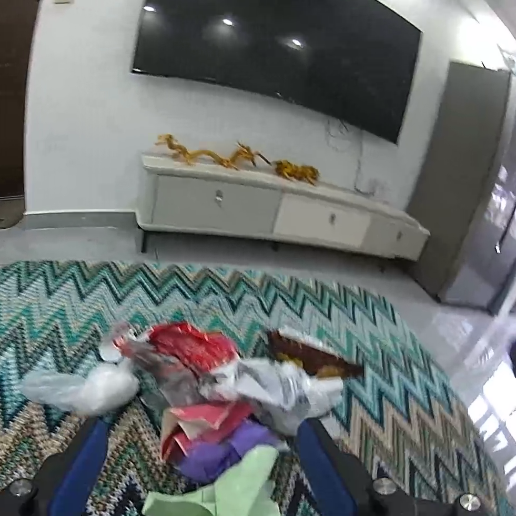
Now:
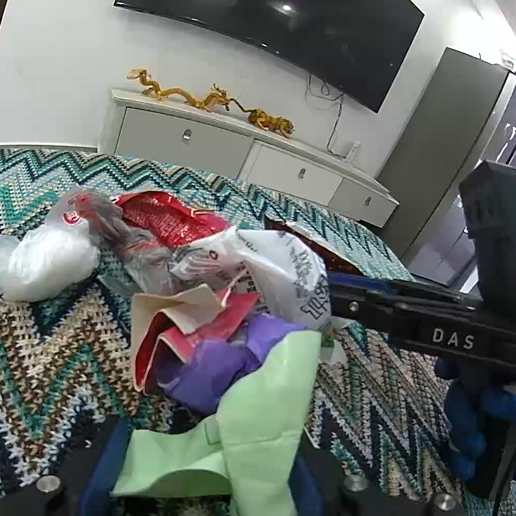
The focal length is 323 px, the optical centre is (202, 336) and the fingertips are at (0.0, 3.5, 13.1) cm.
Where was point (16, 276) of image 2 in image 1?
[85, 403]
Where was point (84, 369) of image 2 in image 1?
[132, 459]
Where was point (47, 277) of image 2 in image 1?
[106, 403]
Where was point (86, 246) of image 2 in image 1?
[129, 380]
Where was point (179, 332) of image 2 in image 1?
[186, 437]
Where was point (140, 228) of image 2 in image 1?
[168, 355]
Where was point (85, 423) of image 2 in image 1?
[131, 491]
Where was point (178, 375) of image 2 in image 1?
[183, 463]
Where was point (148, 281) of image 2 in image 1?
[173, 397]
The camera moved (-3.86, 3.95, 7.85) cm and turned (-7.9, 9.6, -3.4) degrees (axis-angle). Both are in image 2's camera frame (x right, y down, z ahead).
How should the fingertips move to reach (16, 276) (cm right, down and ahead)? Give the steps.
Same point in image 1: (85, 403)
Lens distortion: too large to triangulate
Depth by eye ~ 12.6 cm
Right of the camera ~ -8.4 cm
Down from the camera ~ -2.7 cm
From the fingertips = (right, down, depth) - fingertips = (-8.4, -2.7, 12.6) - (0.0, 3.5, 13.1) = (-8.4, -6.2, -0.5) cm
Is that point where the fingertips would close? no
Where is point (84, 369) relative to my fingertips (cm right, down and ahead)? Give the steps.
Same point in image 1: (132, 459)
Lens distortion: too large to triangulate
Depth by eye ~ 13.5 cm
Right of the camera ~ -5.2 cm
Down from the camera ~ 1.5 cm
From the fingertips = (right, down, depth) - fingertips = (-5.2, 1.5, 13.5) - (0.0, 3.5, 13.1) = (-5.2, -2.0, 0.4) cm
Is that point where the fingertips would close? no
